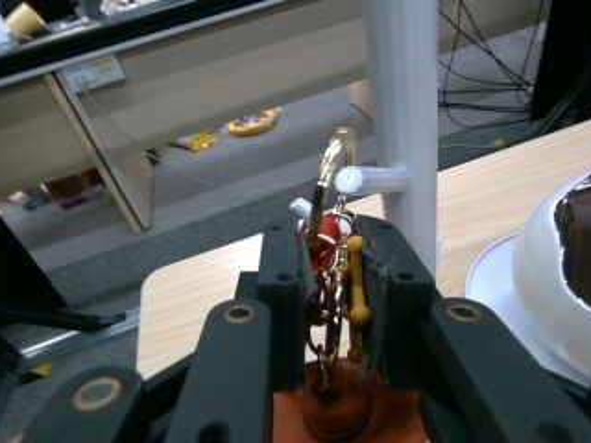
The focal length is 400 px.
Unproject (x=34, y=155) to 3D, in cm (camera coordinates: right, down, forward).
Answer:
(-91.6, -23.0, 139.4)

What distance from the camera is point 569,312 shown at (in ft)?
0.66

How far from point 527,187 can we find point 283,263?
0.40 m

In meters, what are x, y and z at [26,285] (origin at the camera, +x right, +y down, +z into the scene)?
(-0.775, 0.184, 1.147)

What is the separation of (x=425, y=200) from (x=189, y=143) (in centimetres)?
223.0

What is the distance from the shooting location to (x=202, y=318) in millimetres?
357

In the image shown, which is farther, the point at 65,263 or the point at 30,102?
the point at 65,263

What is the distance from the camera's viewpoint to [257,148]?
2.09 metres

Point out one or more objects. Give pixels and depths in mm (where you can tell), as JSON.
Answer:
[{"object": "white post", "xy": [401, 120], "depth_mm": 124}, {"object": "keyring", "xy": [329, 242]}, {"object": "short white peg", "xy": [375, 179], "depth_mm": 102}]

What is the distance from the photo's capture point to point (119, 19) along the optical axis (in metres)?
1.00

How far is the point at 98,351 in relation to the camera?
3.915ft

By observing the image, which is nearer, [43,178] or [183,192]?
[43,178]

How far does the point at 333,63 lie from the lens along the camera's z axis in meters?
1.56

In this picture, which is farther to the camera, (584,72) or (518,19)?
(518,19)

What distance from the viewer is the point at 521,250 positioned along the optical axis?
0.775 feet

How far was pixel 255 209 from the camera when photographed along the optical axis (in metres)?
1.65

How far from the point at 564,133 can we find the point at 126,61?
131.2 cm

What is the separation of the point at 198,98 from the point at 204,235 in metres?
0.52
